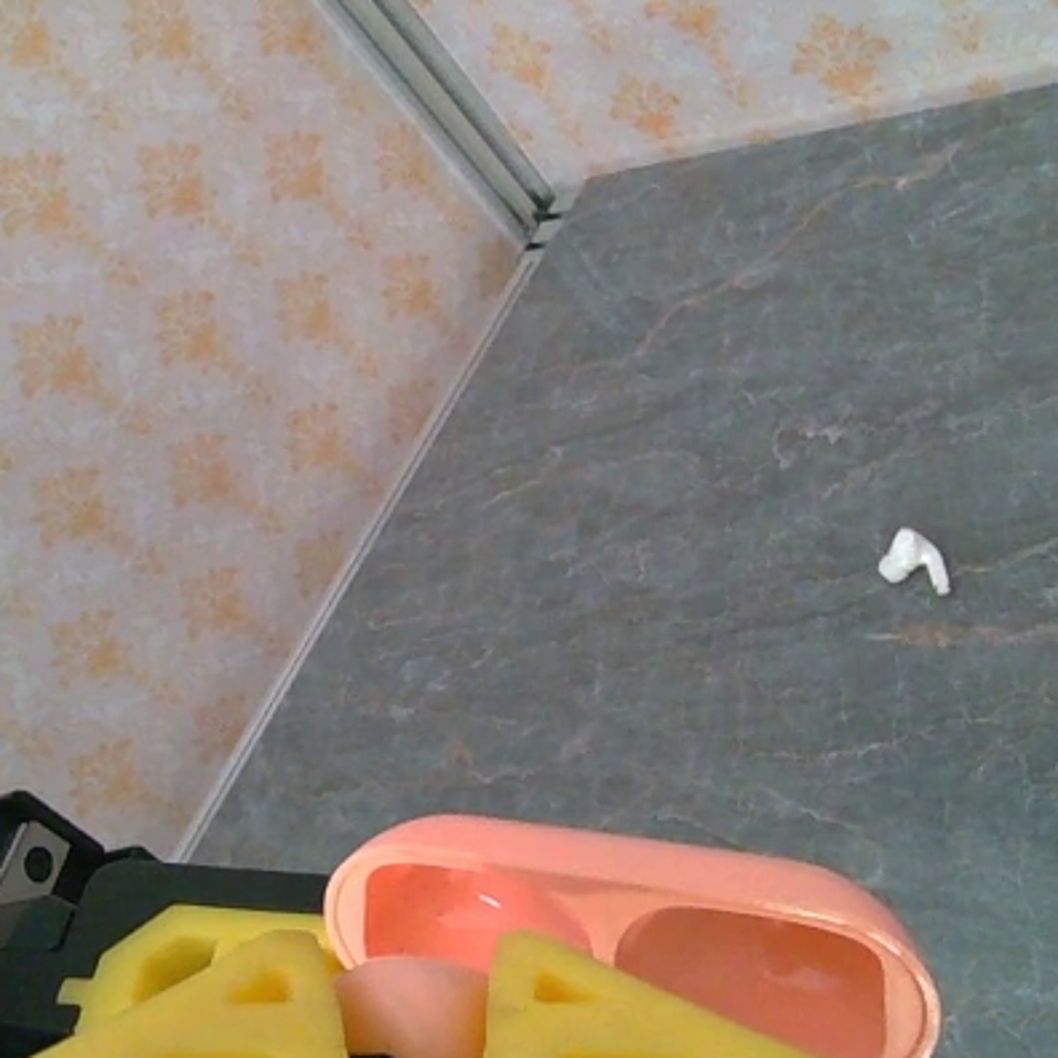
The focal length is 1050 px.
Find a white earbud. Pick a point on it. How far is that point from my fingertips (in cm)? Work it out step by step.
Where the fingertips would meet: at (426, 990), depth ≈ 9.3 cm
White earbud: at (915, 559), depth ≈ 42.6 cm
Forward = object depth - fingertip depth = 42.6 - 9.3 = 33.3 cm
Right of the fingertips ≈ 20.2 cm
Down from the fingertips ≈ -5.1 cm
Distance = sqrt(forward^2 + right^2 + down^2) = sqrt(33.3^2 + 20.2^2 + (-5.1)^2) = 39.3 cm
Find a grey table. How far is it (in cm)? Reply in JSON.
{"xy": [1053, 287], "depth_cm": 45.8}
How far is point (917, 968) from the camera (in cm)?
9.2
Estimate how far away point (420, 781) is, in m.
0.56
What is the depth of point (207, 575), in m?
0.74
